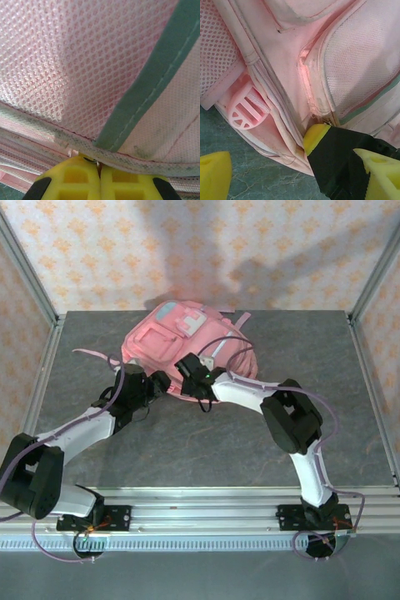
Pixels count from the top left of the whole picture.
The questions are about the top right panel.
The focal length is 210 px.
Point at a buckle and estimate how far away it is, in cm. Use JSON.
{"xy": [247, 112], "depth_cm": 17.1}
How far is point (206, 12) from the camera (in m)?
0.145
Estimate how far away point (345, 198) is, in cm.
13.8
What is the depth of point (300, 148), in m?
0.200
